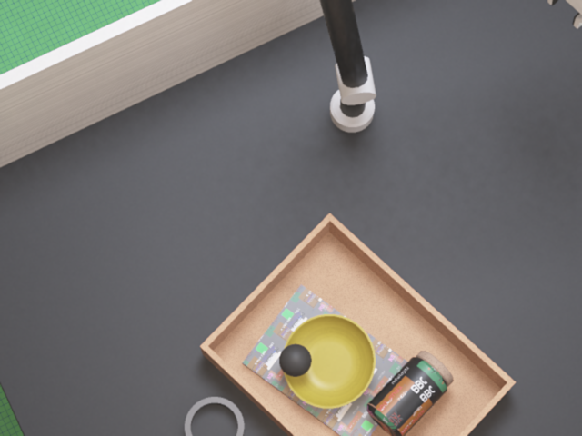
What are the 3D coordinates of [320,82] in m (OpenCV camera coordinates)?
(0.050, -0.231, 2.682)

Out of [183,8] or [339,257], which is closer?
[183,8]

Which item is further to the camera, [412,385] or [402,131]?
[402,131]

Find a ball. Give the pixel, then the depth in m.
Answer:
(295, 360), 2.471 m

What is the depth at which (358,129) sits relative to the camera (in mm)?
2646

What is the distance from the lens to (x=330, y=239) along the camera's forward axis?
2610 millimetres

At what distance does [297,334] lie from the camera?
8.293 feet

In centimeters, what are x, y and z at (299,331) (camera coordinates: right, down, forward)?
(1.4, 18.3, 252.7)

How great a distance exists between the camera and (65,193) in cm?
263.2

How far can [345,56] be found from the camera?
92.09 inches

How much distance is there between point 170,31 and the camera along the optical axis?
8.044ft

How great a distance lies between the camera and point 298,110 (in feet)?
8.758

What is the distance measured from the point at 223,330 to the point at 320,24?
57.4 cm

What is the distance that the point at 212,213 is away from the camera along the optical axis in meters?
2.624

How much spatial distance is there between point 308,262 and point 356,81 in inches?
13.00

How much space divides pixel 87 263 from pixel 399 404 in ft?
1.863

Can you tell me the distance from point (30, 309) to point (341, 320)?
1.678 ft
